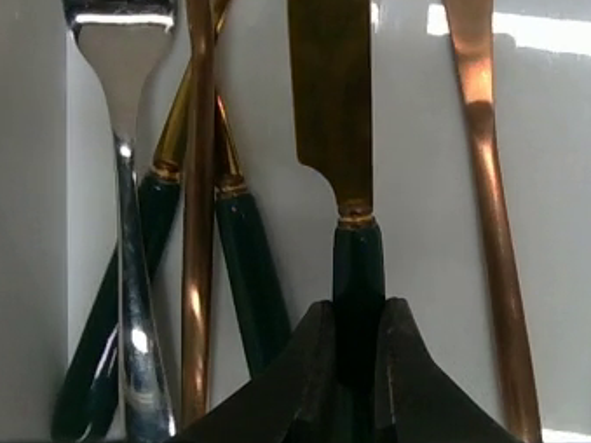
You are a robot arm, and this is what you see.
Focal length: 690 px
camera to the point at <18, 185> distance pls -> 0.173 m
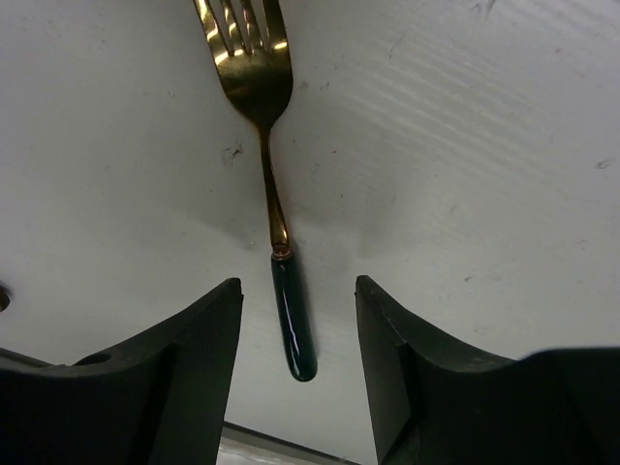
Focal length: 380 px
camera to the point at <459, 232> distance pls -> 0.150 m
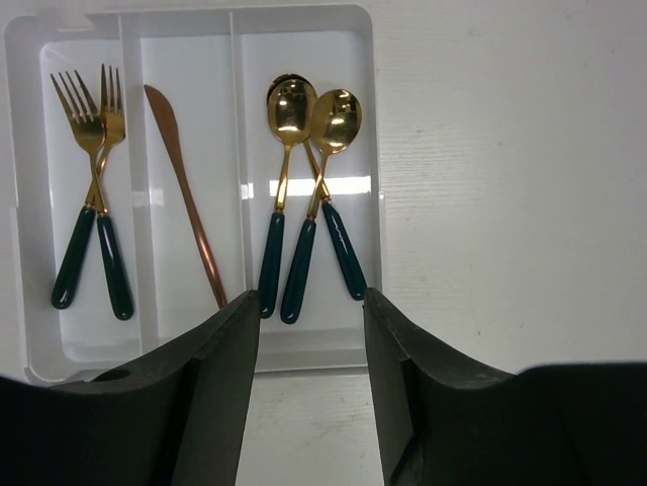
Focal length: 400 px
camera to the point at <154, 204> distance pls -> 0.318 m
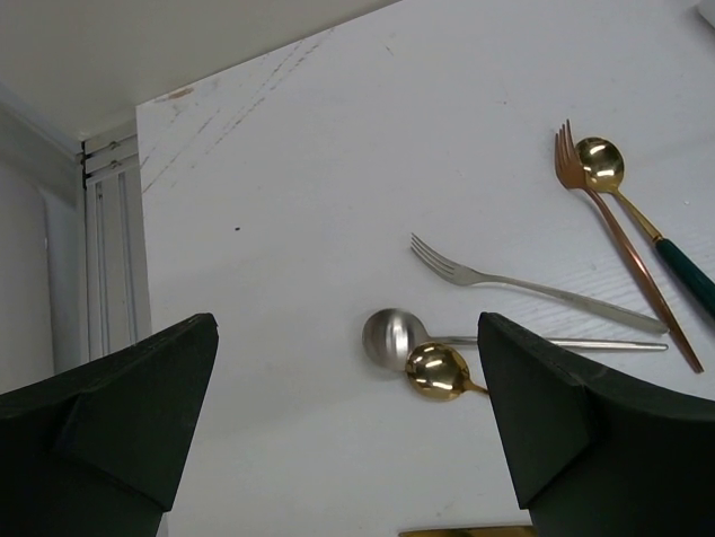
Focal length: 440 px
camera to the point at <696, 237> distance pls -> 0.324 m
